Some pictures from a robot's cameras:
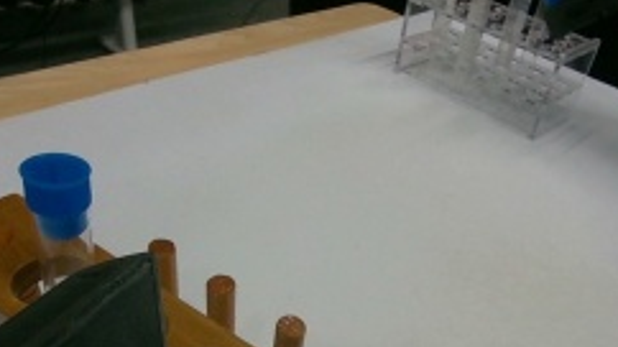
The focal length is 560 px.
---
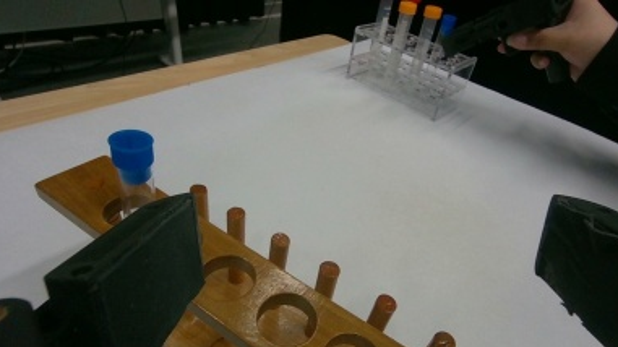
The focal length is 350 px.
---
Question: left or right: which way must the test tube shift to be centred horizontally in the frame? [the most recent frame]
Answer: left

